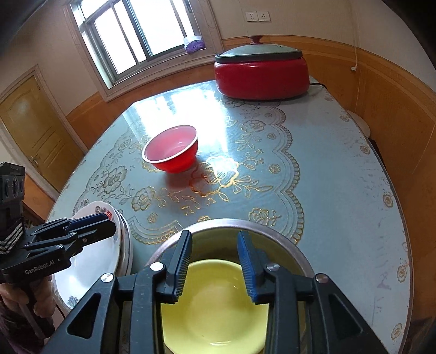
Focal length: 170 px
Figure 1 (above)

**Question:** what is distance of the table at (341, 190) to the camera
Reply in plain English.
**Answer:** It's 0.212m away.

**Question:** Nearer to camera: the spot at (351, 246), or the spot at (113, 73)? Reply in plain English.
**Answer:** the spot at (351, 246)

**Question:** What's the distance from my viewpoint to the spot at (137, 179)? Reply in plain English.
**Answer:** Close to 0.345m.

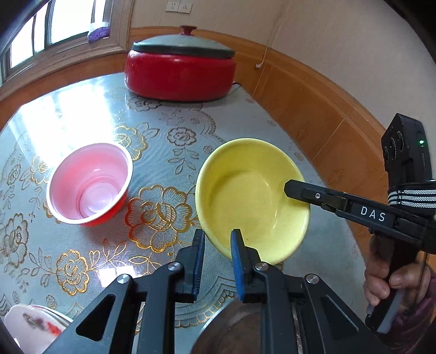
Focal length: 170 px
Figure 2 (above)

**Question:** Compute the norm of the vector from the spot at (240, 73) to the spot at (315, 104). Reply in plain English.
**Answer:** It comes to 0.699m.

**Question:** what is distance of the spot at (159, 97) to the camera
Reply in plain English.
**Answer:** It's about 0.339m away.

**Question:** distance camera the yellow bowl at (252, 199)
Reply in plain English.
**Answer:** Its depth is about 0.169m.

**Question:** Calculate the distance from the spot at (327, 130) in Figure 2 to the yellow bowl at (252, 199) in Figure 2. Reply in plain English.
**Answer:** Roughly 1.009m.

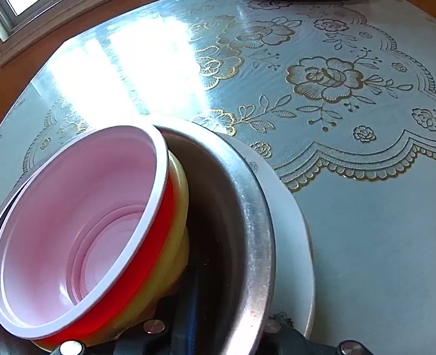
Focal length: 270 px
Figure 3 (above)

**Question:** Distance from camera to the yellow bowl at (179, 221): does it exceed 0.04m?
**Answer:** yes

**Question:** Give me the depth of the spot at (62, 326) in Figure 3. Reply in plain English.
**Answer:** I'd estimate 0.068m.

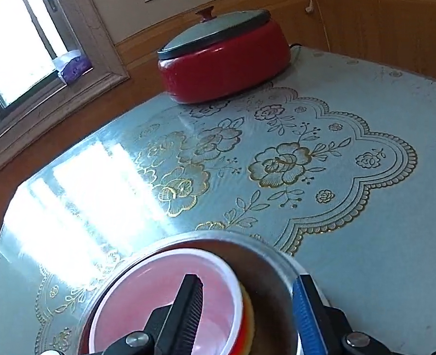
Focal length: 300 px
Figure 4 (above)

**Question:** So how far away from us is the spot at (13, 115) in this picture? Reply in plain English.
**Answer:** Maybe 1.314m.

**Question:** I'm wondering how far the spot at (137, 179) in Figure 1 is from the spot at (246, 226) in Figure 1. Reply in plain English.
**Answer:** Close to 0.284m.

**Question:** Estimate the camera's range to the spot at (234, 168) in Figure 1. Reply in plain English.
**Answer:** 0.295m.

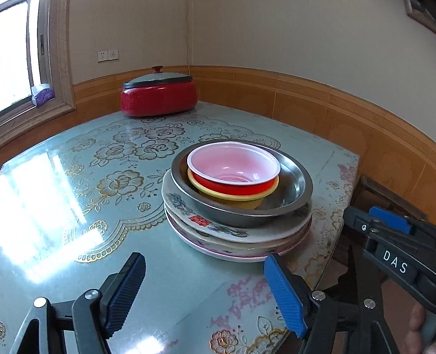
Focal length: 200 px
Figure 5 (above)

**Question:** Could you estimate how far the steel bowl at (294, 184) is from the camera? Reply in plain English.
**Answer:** It's about 0.246m away.

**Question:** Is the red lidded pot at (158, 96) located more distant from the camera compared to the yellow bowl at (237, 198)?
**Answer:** yes

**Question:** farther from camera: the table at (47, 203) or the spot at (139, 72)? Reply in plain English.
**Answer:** The spot at (139, 72) lies farther out.

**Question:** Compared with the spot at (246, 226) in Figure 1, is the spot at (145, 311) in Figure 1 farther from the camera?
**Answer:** no

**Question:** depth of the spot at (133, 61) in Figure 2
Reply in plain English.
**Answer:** It's roughly 0.279m from the lens.

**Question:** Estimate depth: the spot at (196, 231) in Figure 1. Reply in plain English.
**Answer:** About 0.167m from the camera.

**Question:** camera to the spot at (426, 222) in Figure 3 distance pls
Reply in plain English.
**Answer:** I'd say 0.145m.

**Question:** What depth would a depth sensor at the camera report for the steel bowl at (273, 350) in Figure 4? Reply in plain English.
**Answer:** Maybe 0.158m.

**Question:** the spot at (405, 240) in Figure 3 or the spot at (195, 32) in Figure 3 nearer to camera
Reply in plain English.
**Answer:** the spot at (405, 240) in Figure 3

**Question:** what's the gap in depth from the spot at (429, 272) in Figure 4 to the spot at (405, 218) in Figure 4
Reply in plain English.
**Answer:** by 0.052m

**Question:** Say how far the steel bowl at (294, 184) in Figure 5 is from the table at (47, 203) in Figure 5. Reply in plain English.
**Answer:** The distance is about 0.432m.

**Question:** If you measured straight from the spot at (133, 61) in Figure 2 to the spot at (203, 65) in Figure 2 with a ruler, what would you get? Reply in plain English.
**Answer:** I'd say 0.176m.

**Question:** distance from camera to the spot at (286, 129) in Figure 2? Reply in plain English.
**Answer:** I'd say 1.162m.

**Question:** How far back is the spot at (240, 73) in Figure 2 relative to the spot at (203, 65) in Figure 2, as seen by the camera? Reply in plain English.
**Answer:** 0.874m.

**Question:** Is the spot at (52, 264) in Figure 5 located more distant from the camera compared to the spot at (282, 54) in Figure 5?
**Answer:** no

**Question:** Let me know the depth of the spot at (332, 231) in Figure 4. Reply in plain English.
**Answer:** About 0.280m from the camera.

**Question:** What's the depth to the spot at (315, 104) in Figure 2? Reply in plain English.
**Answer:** It's about 0.859m away.

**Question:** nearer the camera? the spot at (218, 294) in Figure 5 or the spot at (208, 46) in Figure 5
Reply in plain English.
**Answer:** That would be the spot at (218, 294) in Figure 5.

